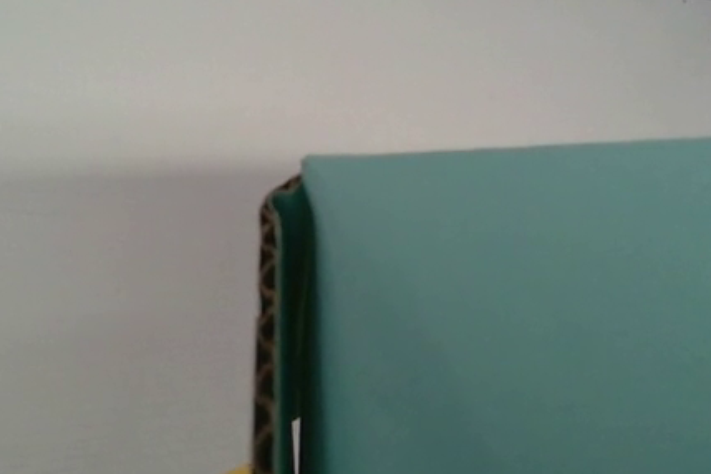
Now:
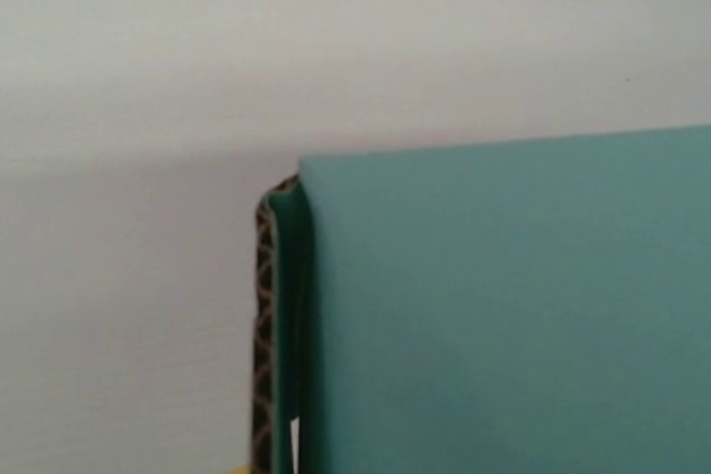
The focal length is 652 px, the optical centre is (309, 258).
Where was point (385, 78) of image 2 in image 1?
[370, 145]
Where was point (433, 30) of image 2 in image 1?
[417, 101]
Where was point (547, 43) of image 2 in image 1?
[524, 118]
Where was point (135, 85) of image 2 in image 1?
[135, 141]
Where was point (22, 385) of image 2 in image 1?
[12, 426]
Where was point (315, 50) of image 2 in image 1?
[306, 115]
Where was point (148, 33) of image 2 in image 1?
[150, 93]
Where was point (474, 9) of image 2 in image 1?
[457, 82]
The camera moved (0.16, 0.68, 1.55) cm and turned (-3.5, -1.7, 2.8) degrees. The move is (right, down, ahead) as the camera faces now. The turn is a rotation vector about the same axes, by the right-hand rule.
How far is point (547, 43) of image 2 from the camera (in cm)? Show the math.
Match in image 1: (524, 118)
Lens distortion: small
Corrected for the turn = (524, 118) rotated by (3.5, 1.7, -2.8) degrees = (541, 63)
Disparity in y = 63 − 43 = 20 px
Pixels from centre = 63 − 258 = -195 px
Depth = (focal length × move down − pixels from centre × move ahead) / disparity = (652 × 0.68 − (-195) × 1.55) / 20 = (443.36 − (-302.25)) / 20 = 745.61 / 20 = 37.3 cm
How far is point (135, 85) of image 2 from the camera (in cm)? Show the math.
Match in image 1: (135, 141)
Lens distortion: small
Corrected for the turn = (135, 141) rotated by (3.5, 1.7, -2.8) degrees = (147, 109)
Disparity in y = 109 − 85 = 24 px
Pixels from centre = 109 − 258 = -149 px
Depth = (focal length × move down − pixels from centre × move ahead) / disparity = (652 × 0.68 − (-149) × 1.55) / 24 = (443.36 − (-230.95)) / 24 = 674.31 / 24 = 28.1 cm
